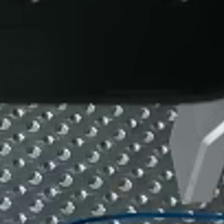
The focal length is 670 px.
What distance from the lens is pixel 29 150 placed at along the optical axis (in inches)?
16.98

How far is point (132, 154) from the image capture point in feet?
1.48

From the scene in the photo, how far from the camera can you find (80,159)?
17.21 inches

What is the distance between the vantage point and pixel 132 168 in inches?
17.55

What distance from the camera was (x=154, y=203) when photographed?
434 mm

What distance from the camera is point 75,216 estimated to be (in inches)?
16.16

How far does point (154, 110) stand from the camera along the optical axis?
48.1 centimetres

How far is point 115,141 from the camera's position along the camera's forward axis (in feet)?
1.49

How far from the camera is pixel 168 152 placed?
0.46 m
